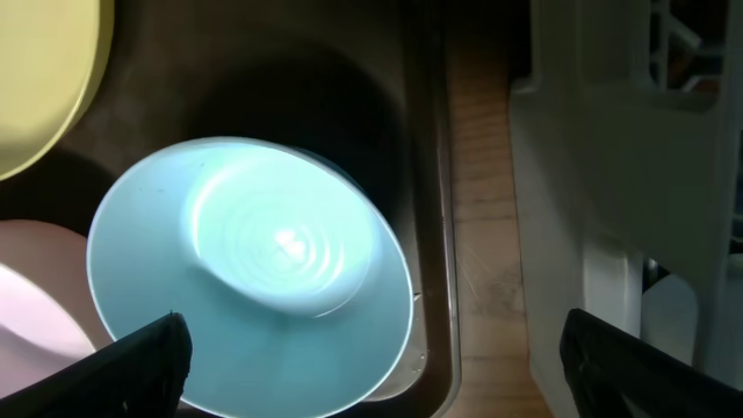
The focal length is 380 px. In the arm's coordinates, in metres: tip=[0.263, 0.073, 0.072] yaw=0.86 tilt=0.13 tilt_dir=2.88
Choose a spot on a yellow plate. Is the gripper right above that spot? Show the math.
Yellow plate: at (55, 30)
Going straight down, the gripper lands at: (378, 234)
Gap right in the image ≈ -0.131 m
Gap up in the image ≈ 0.083 m
Image right, in the arm's axes = (cos(yaw), sin(yaw)) = (cos(0.86), sin(0.86)) = (0.652, 0.758)
Image up, in the arm's axes = (-sin(yaw), cos(yaw)) = (-0.758, 0.652)
Move = gap right × image right + gap up × image up = -0.131 × (0.652, 0.758) + 0.083 × (-0.758, 0.652) = (-0.148, -0.045) m
Goal = tip + move = (0.263, 0.073) + (-0.148, -0.045) = (0.115, 0.028) m
Length of the move = √((-0.148)² + (-0.045)²) = 0.155 m
Lined up (within 0.02 m)? 0.155 ≥ 0.02, so no
